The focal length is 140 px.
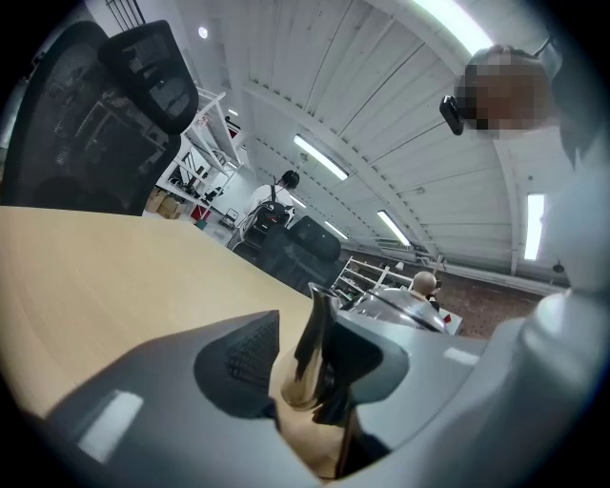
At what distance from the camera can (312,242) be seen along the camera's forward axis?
0.564 m

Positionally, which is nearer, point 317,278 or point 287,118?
point 317,278

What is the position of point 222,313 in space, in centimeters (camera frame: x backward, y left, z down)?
(-18.5, 11.9, 10.2)

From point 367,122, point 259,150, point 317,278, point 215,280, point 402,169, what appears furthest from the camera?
point 259,150

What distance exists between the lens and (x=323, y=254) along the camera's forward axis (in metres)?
0.582

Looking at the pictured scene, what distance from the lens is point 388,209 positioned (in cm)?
205.9

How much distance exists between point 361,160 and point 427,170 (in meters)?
0.756

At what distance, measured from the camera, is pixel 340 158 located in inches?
69.25

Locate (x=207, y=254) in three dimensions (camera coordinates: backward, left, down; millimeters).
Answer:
(-341, 255, 29)

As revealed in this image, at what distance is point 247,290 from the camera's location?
30.8 cm

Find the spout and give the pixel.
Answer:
(315, 344)

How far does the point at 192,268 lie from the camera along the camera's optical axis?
0.234 metres

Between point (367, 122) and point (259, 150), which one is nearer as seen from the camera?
point (367, 122)

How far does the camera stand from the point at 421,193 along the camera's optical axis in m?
1.382

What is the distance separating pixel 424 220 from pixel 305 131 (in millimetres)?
2099

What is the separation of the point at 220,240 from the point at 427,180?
4.216 meters

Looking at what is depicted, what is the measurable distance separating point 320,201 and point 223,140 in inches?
96.50

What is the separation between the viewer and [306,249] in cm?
56.2
